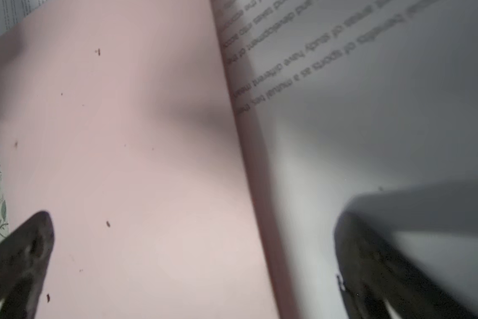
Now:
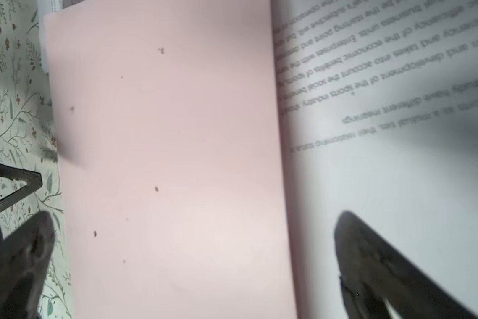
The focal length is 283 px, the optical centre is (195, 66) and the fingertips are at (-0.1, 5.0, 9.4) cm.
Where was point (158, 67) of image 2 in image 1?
[100, 73]
